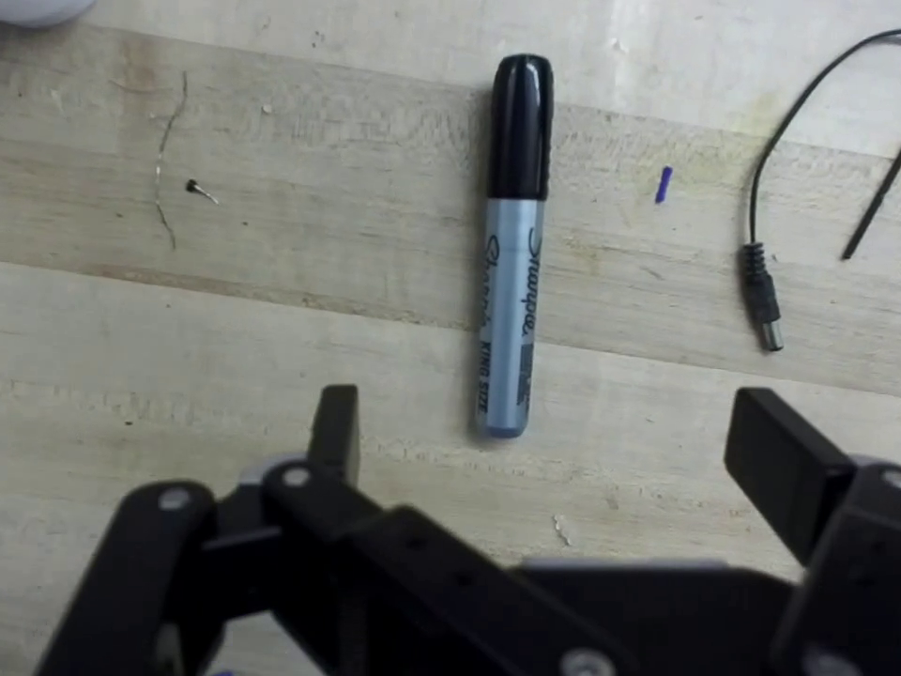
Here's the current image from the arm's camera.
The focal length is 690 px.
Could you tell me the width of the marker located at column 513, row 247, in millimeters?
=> 20 millimeters.
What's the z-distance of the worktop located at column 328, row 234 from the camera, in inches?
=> 10.5 inches.
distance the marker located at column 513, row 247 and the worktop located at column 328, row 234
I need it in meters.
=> 0.073 meters.
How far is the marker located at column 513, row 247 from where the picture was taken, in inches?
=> 9.7 inches.
